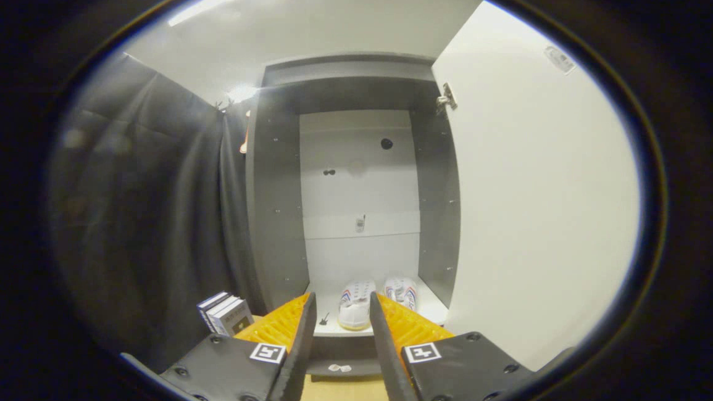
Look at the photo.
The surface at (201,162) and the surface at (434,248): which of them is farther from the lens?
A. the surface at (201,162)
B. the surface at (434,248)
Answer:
A
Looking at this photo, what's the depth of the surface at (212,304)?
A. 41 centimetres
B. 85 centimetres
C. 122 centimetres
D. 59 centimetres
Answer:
A
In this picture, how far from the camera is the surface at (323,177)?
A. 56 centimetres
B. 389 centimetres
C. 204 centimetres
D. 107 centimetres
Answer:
A
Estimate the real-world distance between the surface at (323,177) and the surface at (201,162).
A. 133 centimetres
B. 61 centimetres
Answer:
B
